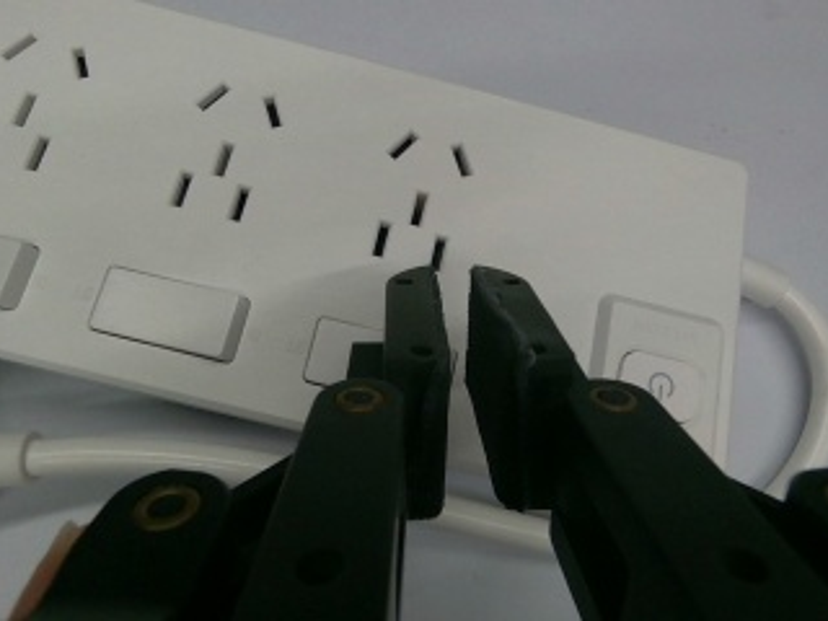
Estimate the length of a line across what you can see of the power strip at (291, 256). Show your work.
True span ≈ 8.4 cm
Opposite edges: (252, 416), (340, 57)
Span in the image = √((340 − 252)² + (416 − 57)²) = 370 px
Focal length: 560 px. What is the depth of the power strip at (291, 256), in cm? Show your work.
Depth = focal length × true span ÷ span in the image = 560 × 8.4 ÷ 370 = 12.7 cm
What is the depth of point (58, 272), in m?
0.11
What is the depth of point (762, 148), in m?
0.17
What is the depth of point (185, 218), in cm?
11.8
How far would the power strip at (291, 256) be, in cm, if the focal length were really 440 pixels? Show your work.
Depth = focal length × true span ÷ span in the image = 440 × 8.4 ÷ 370 = 10.0 cm
